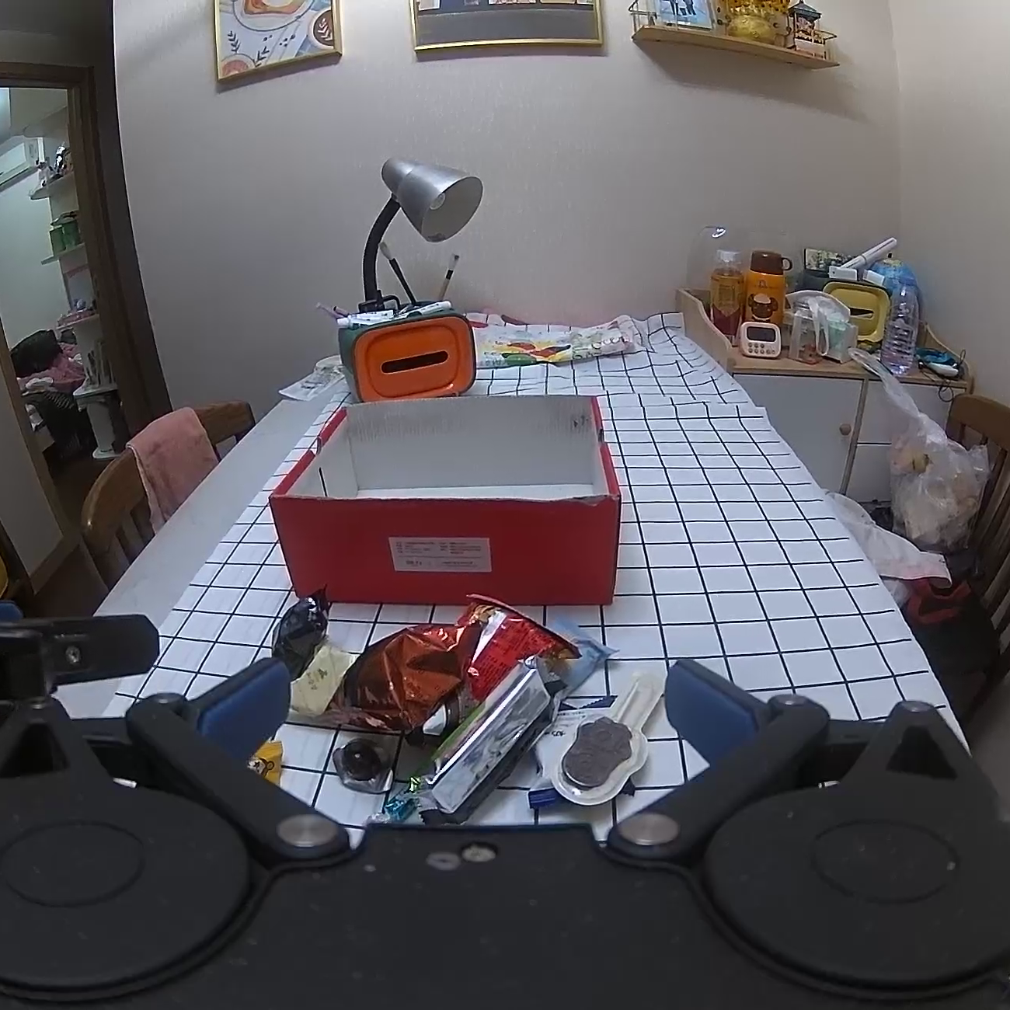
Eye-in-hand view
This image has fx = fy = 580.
To fit around the red box, the fingers should spread 28 centimetres.
Of the plastic bag near (935, 475) and the red box, the one farther from the camera is the plastic bag.
